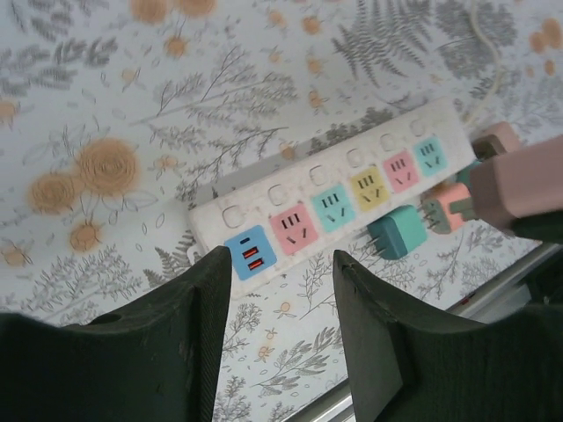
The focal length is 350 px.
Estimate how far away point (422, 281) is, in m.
0.37
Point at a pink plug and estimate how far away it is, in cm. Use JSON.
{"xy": [519, 180], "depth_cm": 13.9}
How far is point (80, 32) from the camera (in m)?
0.27
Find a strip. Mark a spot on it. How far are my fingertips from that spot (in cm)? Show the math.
Where the fingertips would meet: pixel (281, 255), depth ≈ 14.9 cm
Strip: pixel (334, 198), depth ≈ 30.2 cm
Forward = object depth - fingertip depth = 30.2 - 14.9 = 15.3 cm
Right of the fingertips ≈ 4.8 cm
Down from the fingertips ≈ -3.1 cm
Straight-line distance = √(forward² + right² + down²) = √(15.3² + 4.8² + (-3.1)²) = 16.3 cm
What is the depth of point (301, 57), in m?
0.34
